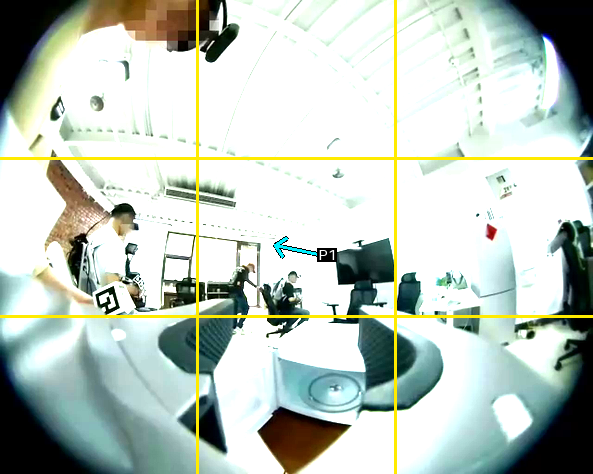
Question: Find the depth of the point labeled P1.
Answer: Its depth is about 4.93 m.

